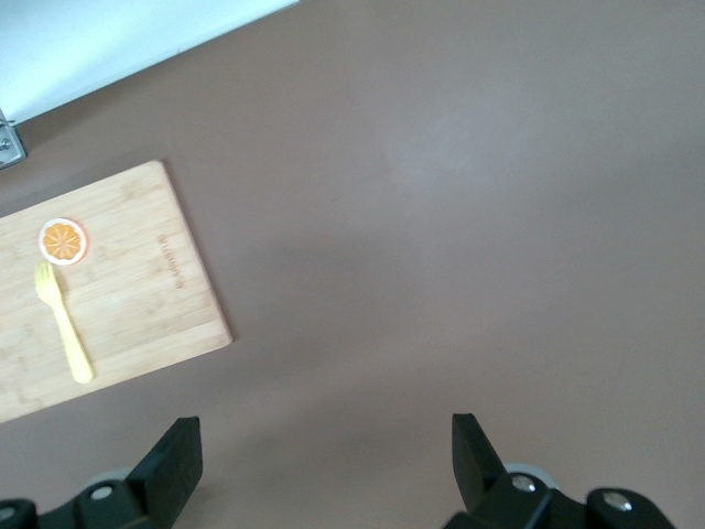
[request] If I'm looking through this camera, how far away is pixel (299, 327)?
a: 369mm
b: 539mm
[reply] b
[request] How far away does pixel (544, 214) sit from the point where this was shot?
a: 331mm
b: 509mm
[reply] b
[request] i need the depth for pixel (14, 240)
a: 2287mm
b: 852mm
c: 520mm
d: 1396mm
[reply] c
